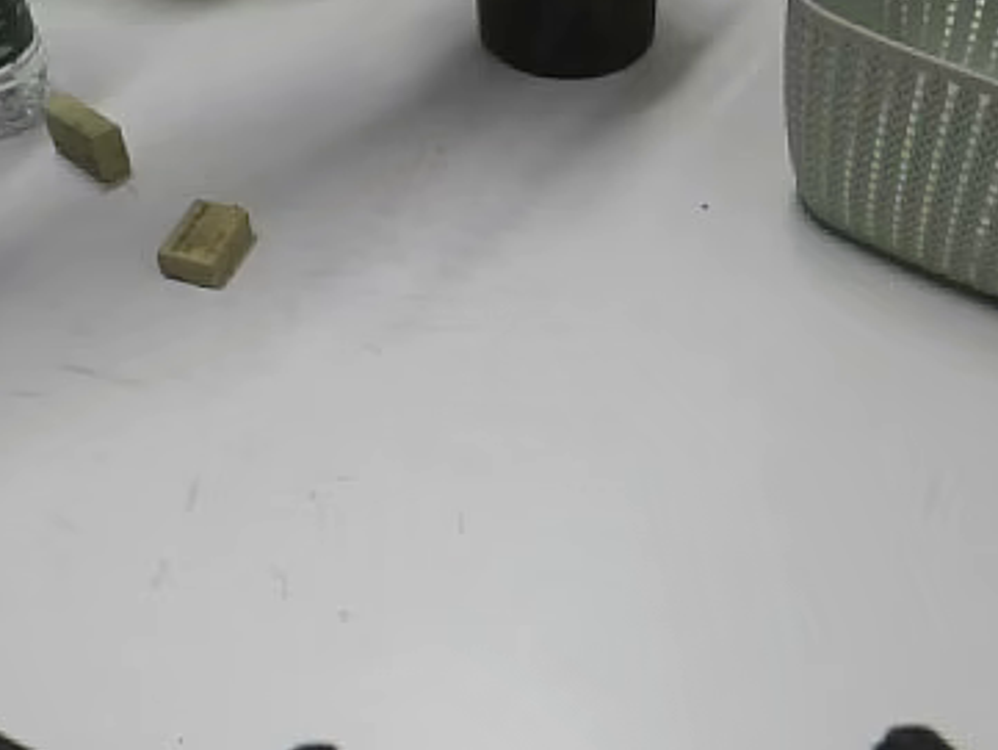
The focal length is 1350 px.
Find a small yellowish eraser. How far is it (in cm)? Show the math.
Pixel: (211, 242)
Edges: (184, 280), (233, 206)
Span in the image = √((233 − 184)² + (280 − 206)²) = 89 px
Physical span ≈ 3.3 cm
Distance = focal length × physical span / span in the image = 1350 × 3.3 / 89 = 50.1 cm
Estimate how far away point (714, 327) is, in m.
0.485
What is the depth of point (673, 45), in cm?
59.0
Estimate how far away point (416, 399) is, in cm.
45.7
